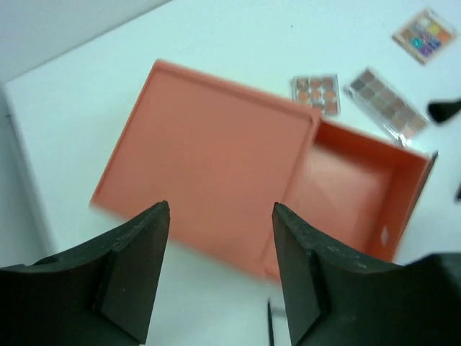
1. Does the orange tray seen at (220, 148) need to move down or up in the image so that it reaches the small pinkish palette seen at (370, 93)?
Up
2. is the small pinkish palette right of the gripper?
Yes
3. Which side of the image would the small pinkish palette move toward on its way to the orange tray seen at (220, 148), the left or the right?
Left
